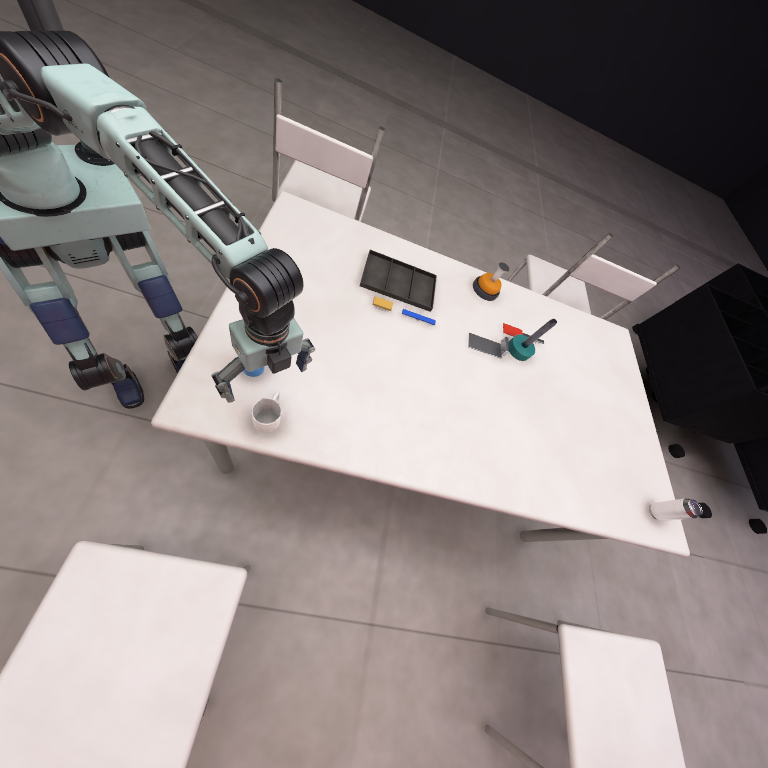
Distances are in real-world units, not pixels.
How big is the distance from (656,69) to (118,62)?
637.2cm

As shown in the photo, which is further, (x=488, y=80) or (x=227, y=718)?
(x=488, y=80)

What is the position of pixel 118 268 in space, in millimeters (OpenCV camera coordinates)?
(-1383, -602, 1704)

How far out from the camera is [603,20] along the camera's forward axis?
4196mm

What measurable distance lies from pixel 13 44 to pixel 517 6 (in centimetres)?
629.3

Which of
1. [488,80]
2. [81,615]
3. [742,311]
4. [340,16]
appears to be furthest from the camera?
[488,80]

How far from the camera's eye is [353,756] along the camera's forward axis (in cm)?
116.9

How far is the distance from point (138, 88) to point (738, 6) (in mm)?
6690

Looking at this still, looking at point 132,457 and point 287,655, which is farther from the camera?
point 132,457

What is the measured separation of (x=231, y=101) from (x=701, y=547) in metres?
4.667

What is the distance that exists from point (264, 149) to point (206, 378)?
96.07 inches

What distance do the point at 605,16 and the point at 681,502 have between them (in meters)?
6.235

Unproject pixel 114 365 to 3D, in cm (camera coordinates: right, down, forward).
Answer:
(-93.6, -6.4, 113.6)

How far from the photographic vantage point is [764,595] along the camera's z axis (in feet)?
6.817

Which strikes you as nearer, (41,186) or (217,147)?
(41,186)

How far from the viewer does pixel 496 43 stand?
4.523 m

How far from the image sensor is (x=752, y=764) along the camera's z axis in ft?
5.218

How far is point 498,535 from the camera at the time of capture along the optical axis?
1704 mm

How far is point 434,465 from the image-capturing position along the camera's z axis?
3.120 feet

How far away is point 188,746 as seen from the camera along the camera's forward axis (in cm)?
74.5

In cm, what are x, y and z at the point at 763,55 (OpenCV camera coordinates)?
(491.2, -425.1, 423.2)

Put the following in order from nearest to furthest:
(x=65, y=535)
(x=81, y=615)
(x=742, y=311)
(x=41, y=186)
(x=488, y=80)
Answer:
1. (x=41, y=186)
2. (x=81, y=615)
3. (x=65, y=535)
4. (x=742, y=311)
5. (x=488, y=80)

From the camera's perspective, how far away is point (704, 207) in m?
5.164
